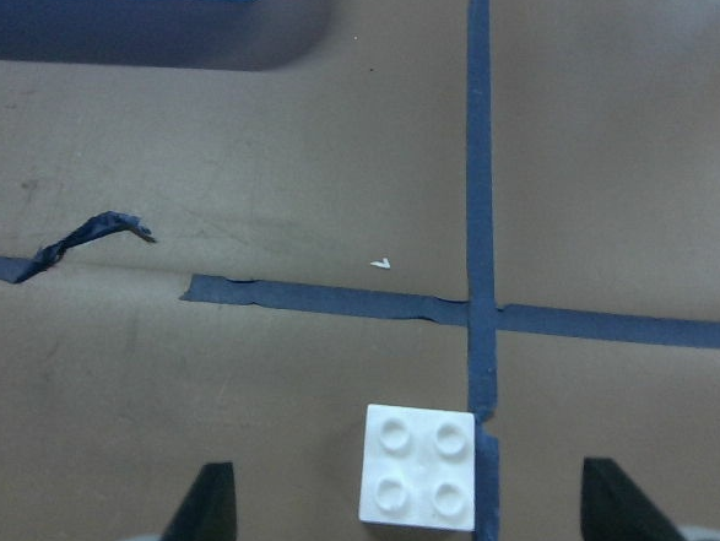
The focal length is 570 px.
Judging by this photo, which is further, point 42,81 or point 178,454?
point 42,81

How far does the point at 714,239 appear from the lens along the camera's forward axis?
217 millimetres

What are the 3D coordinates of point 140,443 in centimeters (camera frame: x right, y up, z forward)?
(-7.0, -5.5, 18.2)

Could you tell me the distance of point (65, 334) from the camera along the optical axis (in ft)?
0.639

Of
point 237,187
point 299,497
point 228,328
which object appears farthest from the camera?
point 237,187

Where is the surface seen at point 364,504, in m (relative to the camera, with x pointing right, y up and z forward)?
(0.001, -0.065, 0.159)

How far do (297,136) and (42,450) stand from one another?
14.2 cm

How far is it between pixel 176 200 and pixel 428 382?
0.379 feet

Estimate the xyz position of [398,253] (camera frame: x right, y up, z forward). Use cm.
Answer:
(1.4, 0.6, 21.1)

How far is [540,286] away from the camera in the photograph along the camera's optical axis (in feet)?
0.680

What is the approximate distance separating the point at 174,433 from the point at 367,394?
6.3 cm

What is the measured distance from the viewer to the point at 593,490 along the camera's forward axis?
5.45 inches

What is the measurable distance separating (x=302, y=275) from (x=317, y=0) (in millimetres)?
134

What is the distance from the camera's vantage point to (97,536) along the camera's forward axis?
0.171 meters

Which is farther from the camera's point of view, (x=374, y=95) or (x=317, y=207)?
(x=374, y=95)

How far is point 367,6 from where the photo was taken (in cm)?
25.8

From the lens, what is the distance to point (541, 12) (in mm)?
260

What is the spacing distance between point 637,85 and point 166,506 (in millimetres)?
245

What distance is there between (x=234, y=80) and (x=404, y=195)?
88mm

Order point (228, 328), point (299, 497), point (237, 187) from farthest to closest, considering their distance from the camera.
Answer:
point (237, 187)
point (228, 328)
point (299, 497)

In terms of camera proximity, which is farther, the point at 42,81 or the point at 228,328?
the point at 42,81

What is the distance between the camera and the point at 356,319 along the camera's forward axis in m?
0.200

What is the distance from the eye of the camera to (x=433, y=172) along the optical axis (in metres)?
0.225
